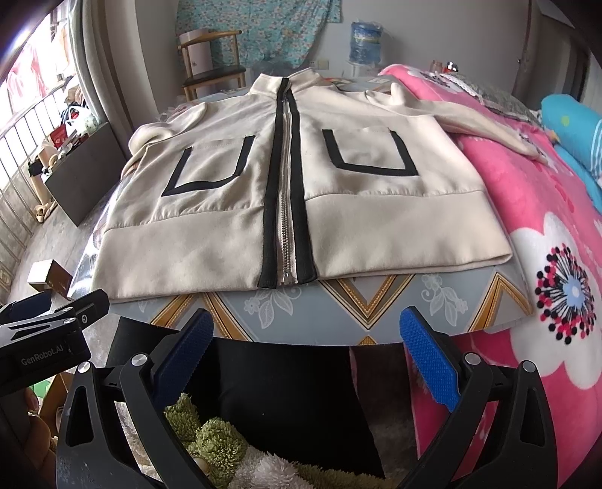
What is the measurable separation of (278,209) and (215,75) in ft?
4.71

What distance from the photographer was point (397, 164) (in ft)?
0.42

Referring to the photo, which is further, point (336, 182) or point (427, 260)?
point (336, 182)

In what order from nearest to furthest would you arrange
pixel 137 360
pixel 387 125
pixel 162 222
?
pixel 137 360, pixel 162 222, pixel 387 125

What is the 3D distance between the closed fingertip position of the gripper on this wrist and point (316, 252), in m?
0.05

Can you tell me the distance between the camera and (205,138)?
16.3cm

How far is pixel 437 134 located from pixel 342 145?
0.08 m

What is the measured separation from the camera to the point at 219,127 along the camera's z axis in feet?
0.57

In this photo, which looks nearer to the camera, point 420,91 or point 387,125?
point 387,125

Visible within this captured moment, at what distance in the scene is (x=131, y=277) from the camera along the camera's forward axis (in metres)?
0.09

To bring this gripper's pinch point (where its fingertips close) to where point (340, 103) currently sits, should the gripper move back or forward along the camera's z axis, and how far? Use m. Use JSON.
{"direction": "forward", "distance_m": 0.060}

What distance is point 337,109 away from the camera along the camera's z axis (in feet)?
0.60

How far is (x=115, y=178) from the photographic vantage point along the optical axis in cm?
102.3

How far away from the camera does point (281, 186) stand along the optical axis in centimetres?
12.2

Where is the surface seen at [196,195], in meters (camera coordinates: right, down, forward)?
(-0.063, -0.029, 0.118)

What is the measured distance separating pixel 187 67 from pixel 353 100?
1.78m

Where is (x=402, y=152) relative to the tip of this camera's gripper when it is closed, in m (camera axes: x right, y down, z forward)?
(0.062, -0.099, 0.006)

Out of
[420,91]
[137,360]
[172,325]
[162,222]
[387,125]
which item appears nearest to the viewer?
[137,360]

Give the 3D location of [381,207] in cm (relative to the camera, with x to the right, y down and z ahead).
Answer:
(3.6, -1.9, 10.6)

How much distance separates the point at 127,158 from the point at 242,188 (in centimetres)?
158.4

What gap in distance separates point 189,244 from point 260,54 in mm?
2050

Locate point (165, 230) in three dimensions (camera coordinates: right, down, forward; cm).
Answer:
(-7.6, -0.9, 10.7)

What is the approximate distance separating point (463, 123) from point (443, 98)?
93mm

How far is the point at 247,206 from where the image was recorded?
11.4cm

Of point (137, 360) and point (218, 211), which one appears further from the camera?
point (218, 211)

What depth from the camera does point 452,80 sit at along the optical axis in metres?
0.32

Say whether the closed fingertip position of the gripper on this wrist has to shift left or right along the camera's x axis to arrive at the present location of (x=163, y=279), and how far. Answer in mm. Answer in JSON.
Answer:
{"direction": "left", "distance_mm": 69}
